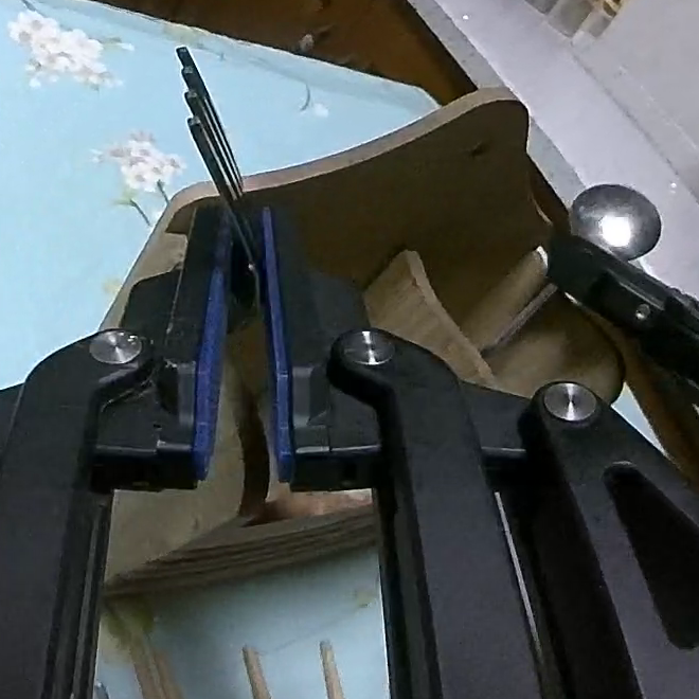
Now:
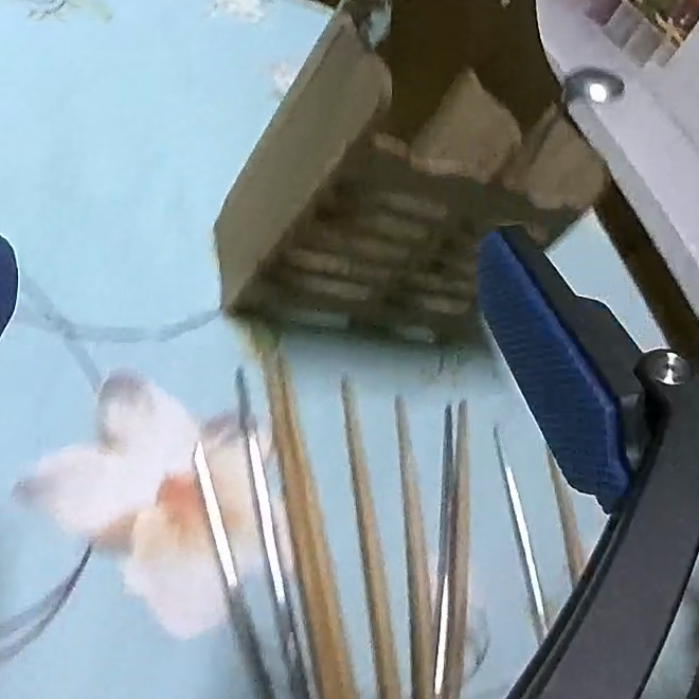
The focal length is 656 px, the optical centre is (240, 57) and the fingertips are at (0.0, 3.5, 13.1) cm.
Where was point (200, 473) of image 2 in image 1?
out of view
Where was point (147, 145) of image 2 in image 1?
out of view
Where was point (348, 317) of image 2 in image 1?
[249, 570]
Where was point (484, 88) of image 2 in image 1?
[431, 280]
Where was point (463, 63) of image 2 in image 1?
[401, 245]
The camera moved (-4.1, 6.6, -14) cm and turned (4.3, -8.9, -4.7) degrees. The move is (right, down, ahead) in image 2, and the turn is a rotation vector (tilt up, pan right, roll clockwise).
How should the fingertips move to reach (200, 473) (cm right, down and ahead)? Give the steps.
Same point in image 1: out of view, so can't triangulate
Estimated depth: about 21.4 cm
Right of the camera: about -1.5 cm
Down from the camera: about 16.0 cm
From the fingertips = (right, down, depth) - fingertips = (-1.5, 16.0, 21.4) - (0.0, 3.5, 13.1) = (-1.5, 12.5, 8.3) cm
If I closed now, would that point be between the fingertips? no
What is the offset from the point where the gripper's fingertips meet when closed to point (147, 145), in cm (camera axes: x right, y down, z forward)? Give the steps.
Same point in image 1: out of view, so can't triangulate
Estimated depth: about 35.5 cm
Right of the camera: about -5.1 cm
Down from the camera: about 4.9 cm
From the fingertips = (right, down, depth) - fingertips = (-5.1, 4.9, 35.5) - (0.0, 3.5, 13.1) = (-5.1, 1.4, 22.4) cm
If I closed now, would that point be between the fingertips? no
